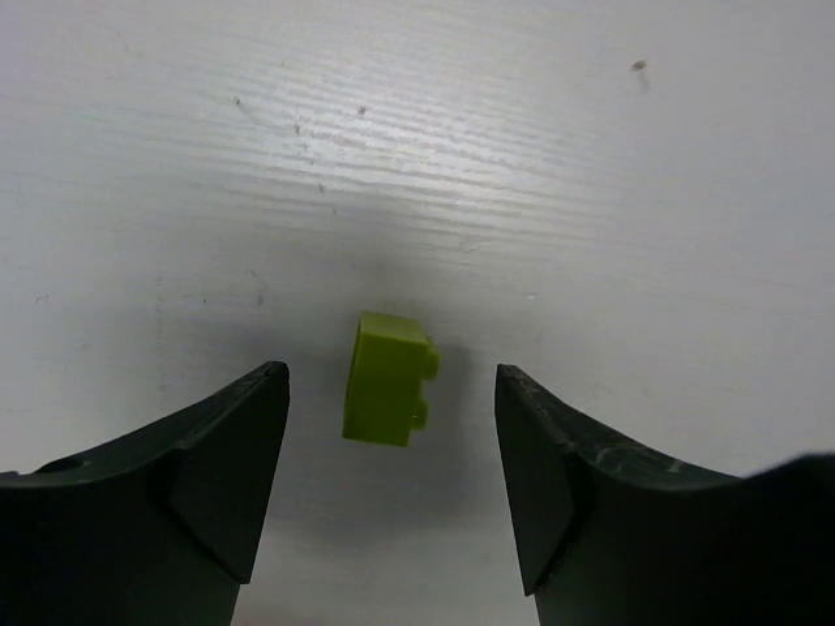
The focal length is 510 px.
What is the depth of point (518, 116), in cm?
16.2
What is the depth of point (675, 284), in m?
0.178
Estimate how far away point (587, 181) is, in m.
0.168
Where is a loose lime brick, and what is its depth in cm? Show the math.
Position in the image: (388, 376)
Endpoints: (348, 373), (423, 386)
Size in the image = sqrt((423 - 348)**2 + (386 - 373)**2) = 76 px
Physical size ~ 2.1 cm
Distance from the camera = focal length * physical size / size in the image = 510 * 2.1 / 76 = 14.1 cm
